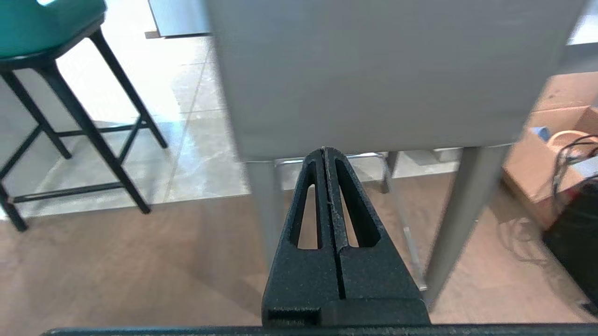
The 3D distance between the spot at 235,25 and the spot at 505,140 comes to 36.2 cm.
The Euclidean distance from the spot at 262,160 to the spot at 229,163 measures 81.4 cm.
The spot at 229,163 has a depth from the camera of 117.1 cm.
Measured in 3D, the distance from the spot at 238,205 to the spot at 536,306 is 87.4 cm.
The distance between the lens and the spot at 235,25 is 27.6 cm.
From where the picture was taken, the spot at 238,205 is about 101.2 cm away.
